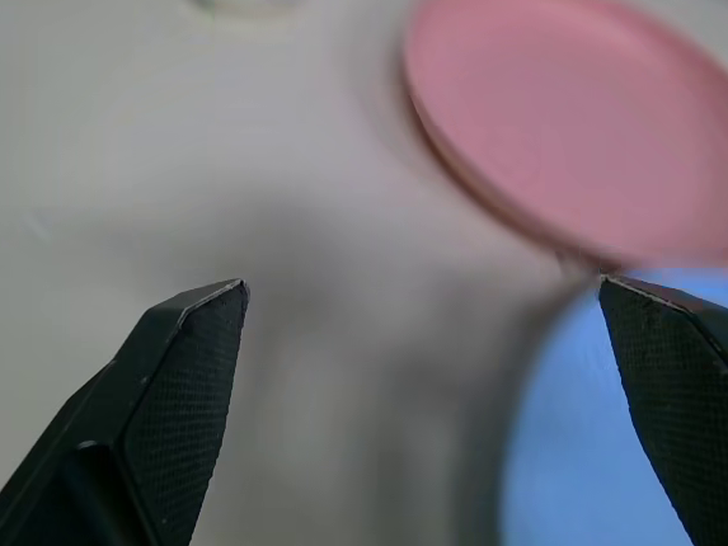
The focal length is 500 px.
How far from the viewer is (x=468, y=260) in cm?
18.9

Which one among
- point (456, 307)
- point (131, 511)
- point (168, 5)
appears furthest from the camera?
point (168, 5)

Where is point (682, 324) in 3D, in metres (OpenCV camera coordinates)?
(0.048, 0.008, 0.074)

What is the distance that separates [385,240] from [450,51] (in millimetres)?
114

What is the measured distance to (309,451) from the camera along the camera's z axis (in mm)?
134

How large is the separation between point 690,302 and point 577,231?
12.8cm

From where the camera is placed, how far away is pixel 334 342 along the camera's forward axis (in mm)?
155

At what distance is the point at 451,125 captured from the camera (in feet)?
0.696

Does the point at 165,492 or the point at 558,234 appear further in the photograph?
the point at 558,234

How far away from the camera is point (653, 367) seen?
0.082 m

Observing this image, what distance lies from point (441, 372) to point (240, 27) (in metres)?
0.181

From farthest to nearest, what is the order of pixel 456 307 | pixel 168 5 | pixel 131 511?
pixel 168 5 > pixel 456 307 > pixel 131 511

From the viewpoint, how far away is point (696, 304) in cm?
7.7

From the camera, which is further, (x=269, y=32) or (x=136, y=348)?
(x=269, y=32)

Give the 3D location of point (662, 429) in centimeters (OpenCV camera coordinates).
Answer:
(4.8, 2.5, 7.9)

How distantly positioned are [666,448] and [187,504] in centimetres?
7.3

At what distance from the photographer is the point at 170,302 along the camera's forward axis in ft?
0.265

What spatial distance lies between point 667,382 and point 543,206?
0.138 metres

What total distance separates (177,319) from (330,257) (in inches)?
4.04

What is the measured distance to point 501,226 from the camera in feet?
0.667

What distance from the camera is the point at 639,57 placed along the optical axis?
0.949ft

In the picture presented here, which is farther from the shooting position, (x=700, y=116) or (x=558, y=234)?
(x=700, y=116)

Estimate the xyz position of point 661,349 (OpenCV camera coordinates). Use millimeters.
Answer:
(48, 12, 79)
